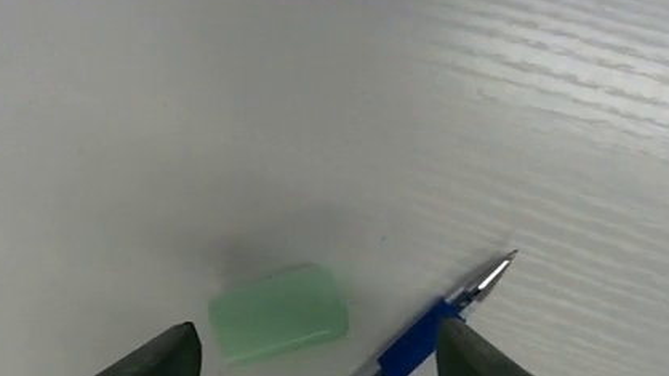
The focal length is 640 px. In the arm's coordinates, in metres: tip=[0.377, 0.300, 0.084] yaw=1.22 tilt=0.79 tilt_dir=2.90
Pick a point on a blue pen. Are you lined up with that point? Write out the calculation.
Blue pen: at (412, 348)
Where the gripper would land if it went straight down: (339, 300)
Gap right in the picture ≈ 0.023 m
Gap up in the picture ≈ -0.015 m
Picture right, in the arm's axes = (cos(yaw), sin(yaw)) = (cos(1.22), sin(1.22)) = (0.344, 0.939)
Picture up, in the arm's axes = (-sin(yaw), cos(yaw)) = (-0.939, 0.344)
Move = gap right * picture right + gap up * picture up = 0.023 * (0.344, 0.939) + (-0.015) * (-0.939, 0.344) = (0.022, 0.016) m
Goal = tip + move = (0.377, 0.300) + (0.022, 0.016) = (0.399, 0.316) m
Length of the move = sqrt(0.022^2 + 0.016^2) = 0.027 m
Lined up (within 0.02 m)? 0.027 >= 0.02, so no
